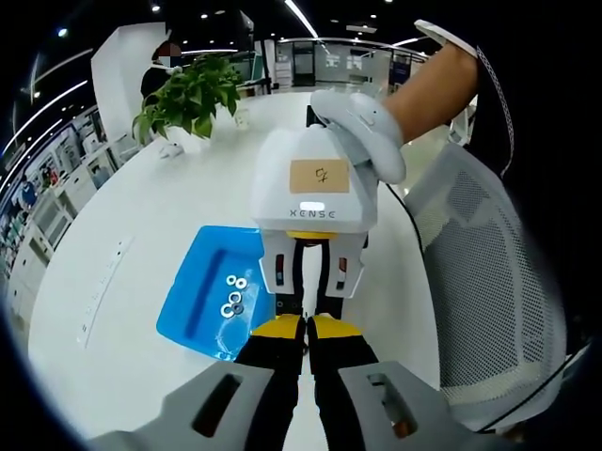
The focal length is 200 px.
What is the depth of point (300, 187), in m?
0.084
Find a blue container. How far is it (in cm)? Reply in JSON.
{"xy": [191, 319], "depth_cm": 21.1}
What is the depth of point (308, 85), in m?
5.166
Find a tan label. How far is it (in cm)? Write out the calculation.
Pixel: (312, 176)
Edge pixels: (289, 176), (348, 175)
Apparent size = √((348 - 289)² + (176 - 175)²) = 59 px
True size ≈ 2.5 cm
Distance = focal length · true size / apparent size = 200 · 2.5 / 59 = 8.5 cm
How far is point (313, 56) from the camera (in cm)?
439.5
